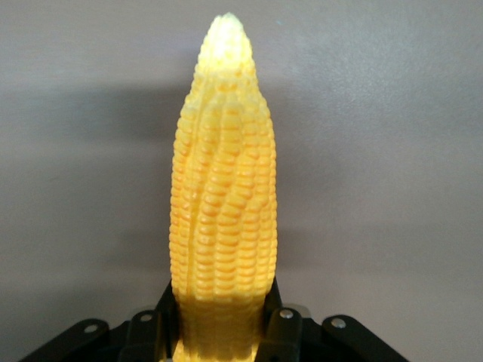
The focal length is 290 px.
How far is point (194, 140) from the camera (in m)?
0.105
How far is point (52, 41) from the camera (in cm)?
16.0
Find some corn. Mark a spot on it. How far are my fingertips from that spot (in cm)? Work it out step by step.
Where the fingertips would meet: at (224, 288), depth ≈ 16.4 cm
Corn: at (223, 201), depth ≈ 10.6 cm
Ahead = object depth − fingertip depth = 10.6 − 16.4 = -5.8 cm
Right of the fingertips ≈ 0.4 cm
Down from the fingertips ≈ -5.3 cm
Total distance = √(ahead² + right² + down²) = √((-5.8)² + 0.4² + (-5.3)²) = 7.9 cm
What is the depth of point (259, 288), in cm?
11.9
